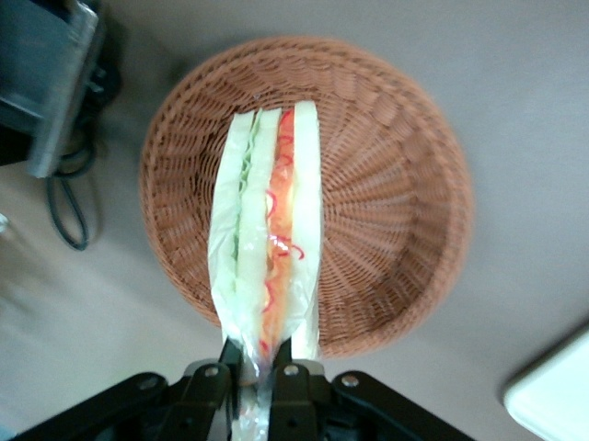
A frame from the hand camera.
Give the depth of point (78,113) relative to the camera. 35.0 centimetres.
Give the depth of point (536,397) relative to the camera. 38.4 centimetres.
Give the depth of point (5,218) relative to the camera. 46.0 centimetres.
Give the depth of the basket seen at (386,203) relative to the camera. 32.7 centimetres.
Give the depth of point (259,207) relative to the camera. 14.6 centimetres.
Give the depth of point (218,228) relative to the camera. 14.8 centimetres.
